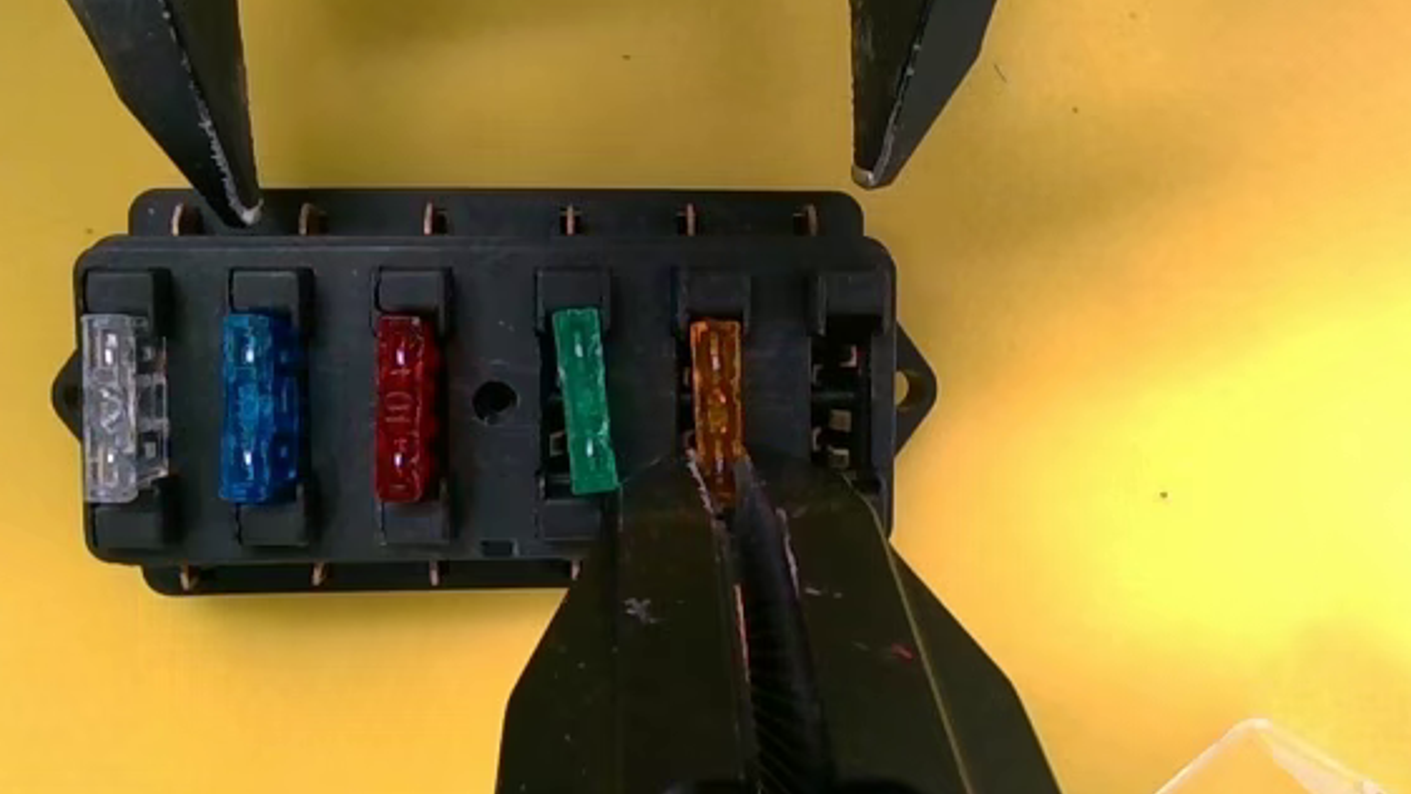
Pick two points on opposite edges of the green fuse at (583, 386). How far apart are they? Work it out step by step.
Physical size ~ 2.1 cm
Opposite edges: (574, 310), (596, 490)
Apparent size = sqrt((596 - 574)**2 + (490 - 310)**2) = 181 px
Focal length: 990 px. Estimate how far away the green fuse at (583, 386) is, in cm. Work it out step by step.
Depth = focal length * physical size / apparent size = 990 * 2.1 / 181 = 11.5 cm
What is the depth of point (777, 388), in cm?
11.6
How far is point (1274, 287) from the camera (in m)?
0.144
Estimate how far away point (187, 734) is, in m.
0.133
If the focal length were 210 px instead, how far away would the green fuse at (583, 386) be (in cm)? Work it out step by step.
Depth = focal length * physical size / apparent size = 210 * 2.1 / 181 = 2.4 cm
